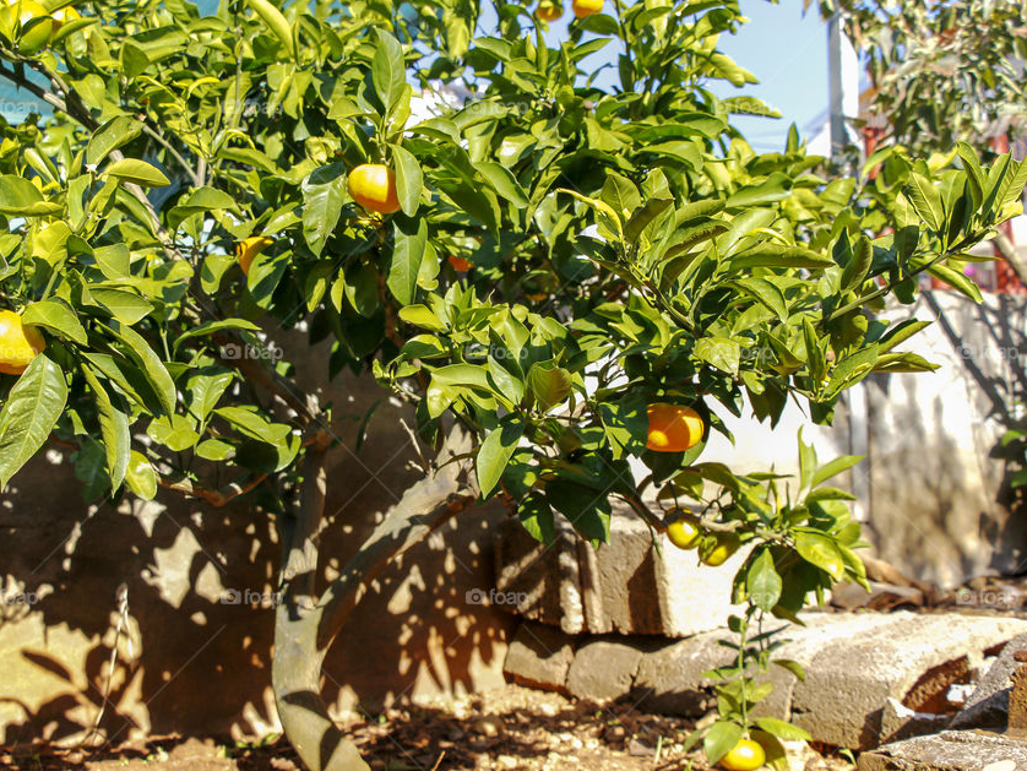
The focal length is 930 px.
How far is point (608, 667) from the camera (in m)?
3.307
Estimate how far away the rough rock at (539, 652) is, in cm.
349.0
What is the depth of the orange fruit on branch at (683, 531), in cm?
218.9
